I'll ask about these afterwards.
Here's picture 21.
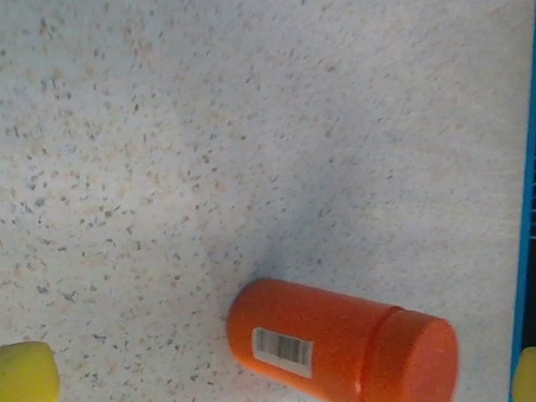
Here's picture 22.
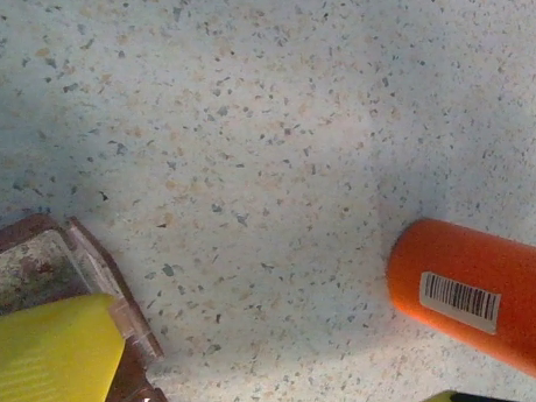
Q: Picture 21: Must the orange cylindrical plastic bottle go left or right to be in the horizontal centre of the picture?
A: left
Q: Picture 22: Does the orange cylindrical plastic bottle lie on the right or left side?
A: right
